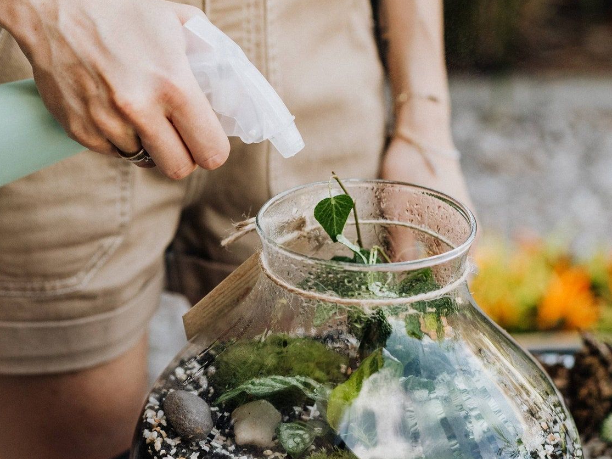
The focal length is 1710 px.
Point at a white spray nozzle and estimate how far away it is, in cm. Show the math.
Location: (239, 90)
Edges: (186, 23), (291, 156)
Size in pixels = √((291 - 186)² + (156 - 23)²) = 169 px
Real size ≈ 8.3 cm
Distance from the camera = focal length × real size / size in pixels = 1710 × 8.3 / 169 = 84.0 cm
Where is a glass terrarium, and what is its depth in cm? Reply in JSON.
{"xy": [356, 447], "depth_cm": 76.0}
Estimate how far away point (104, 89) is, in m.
0.82
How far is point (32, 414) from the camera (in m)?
1.07
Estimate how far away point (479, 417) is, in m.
0.79
